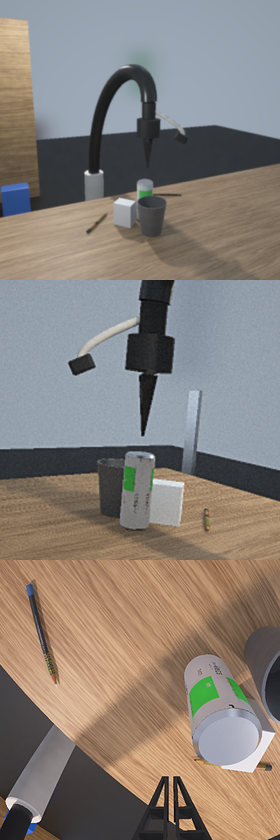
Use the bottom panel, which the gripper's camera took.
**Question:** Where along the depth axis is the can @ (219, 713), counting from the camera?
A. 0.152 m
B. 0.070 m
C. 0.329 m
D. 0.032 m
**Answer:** A

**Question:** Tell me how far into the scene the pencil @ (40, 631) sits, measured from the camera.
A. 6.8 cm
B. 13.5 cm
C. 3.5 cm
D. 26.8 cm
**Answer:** D

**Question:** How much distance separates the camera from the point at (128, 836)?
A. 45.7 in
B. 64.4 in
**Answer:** B

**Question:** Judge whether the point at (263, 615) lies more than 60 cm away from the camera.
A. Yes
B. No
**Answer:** B

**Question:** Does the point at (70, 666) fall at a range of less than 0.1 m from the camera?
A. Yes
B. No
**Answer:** B

